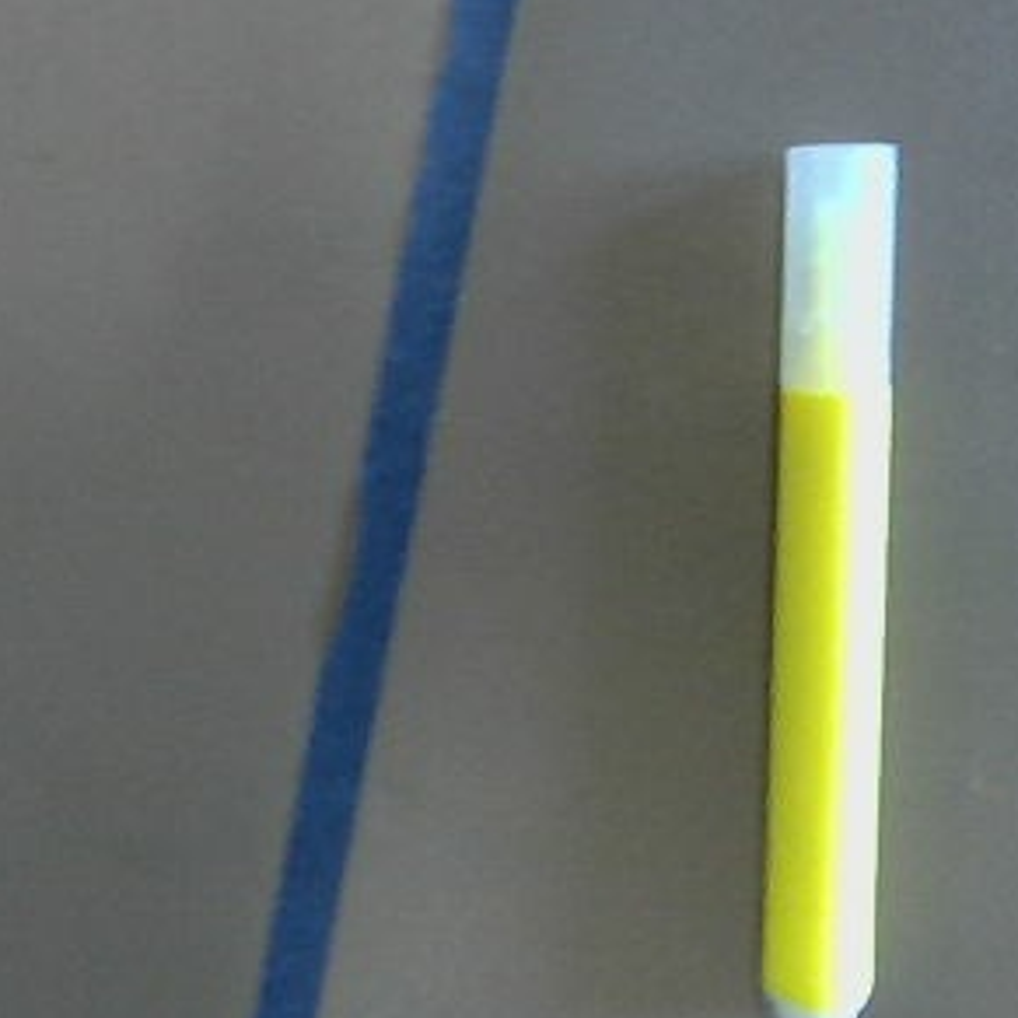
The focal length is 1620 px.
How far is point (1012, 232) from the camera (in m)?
0.242
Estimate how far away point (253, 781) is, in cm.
25.7
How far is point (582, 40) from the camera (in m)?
0.243
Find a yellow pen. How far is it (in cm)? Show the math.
Pixel: (834, 362)
Edge pixels: (776, 590), (884, 593)
Apparent size = √((884 − 776)² + (593 − 590)²) = 108 px
Real size ≈ 1.6 cm
Distance from the camera = focal length × real size ÷ apparent size = 1620 × 1.6 ÷ 108 = 24.0 cm
